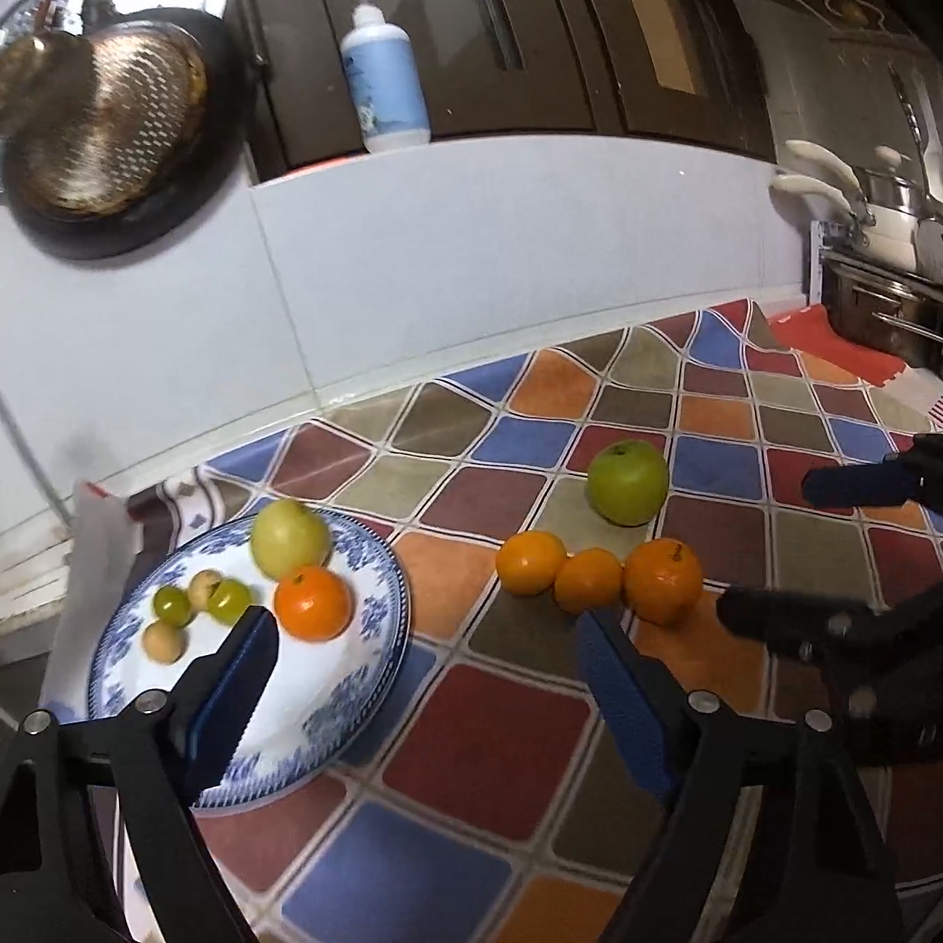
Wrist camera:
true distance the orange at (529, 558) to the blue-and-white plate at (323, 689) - 4.7 inches
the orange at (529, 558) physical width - 1.3 inches
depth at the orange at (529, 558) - 8.3 inches
